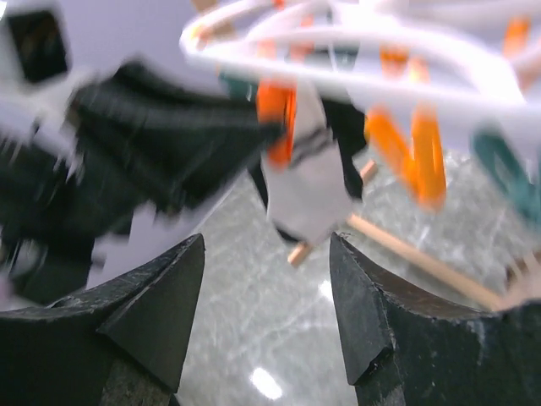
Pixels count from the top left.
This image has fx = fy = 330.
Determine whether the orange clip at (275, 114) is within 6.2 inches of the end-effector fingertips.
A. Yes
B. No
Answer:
A. Yes
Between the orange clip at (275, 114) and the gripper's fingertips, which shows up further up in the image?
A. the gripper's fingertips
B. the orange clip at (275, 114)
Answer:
B. the orange clip at (275, 114)
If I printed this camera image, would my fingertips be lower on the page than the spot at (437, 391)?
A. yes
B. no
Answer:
B. no
